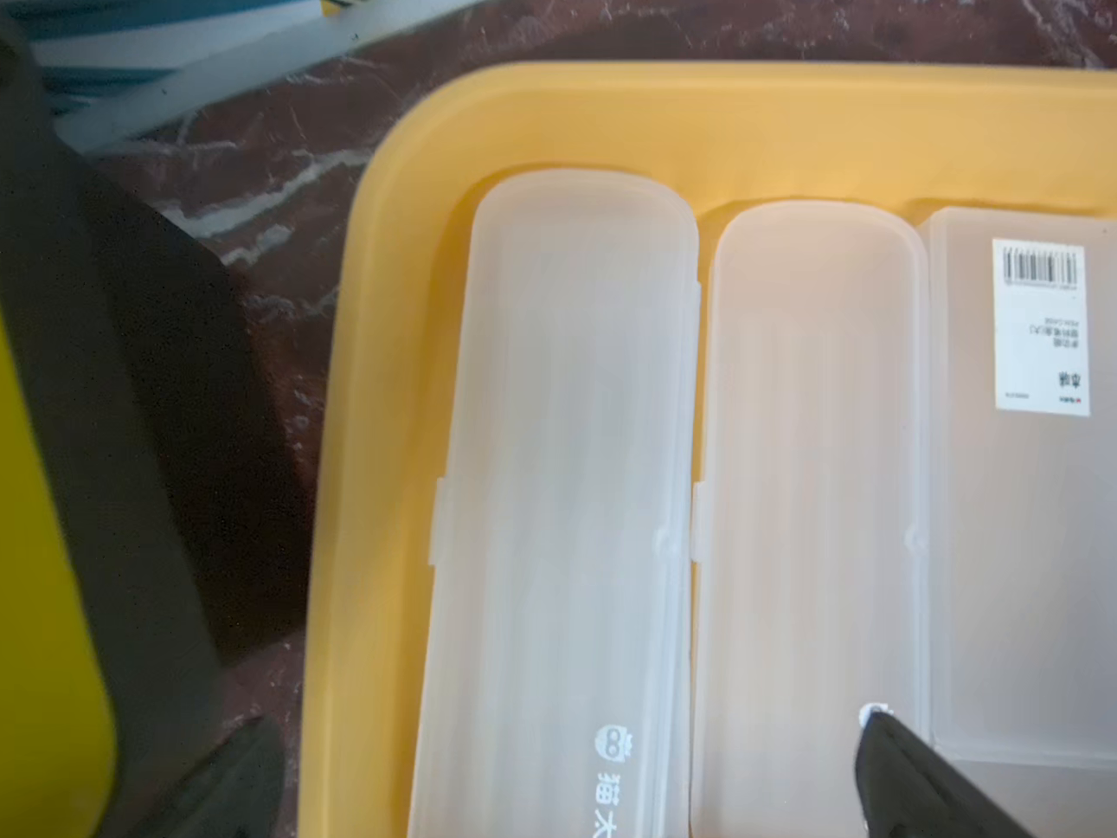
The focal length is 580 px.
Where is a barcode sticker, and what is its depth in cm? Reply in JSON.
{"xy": [1038, 273], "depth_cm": 19.8}
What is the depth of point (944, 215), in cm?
20.2
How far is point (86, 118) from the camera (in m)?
0.261
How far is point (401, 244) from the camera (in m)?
0.171
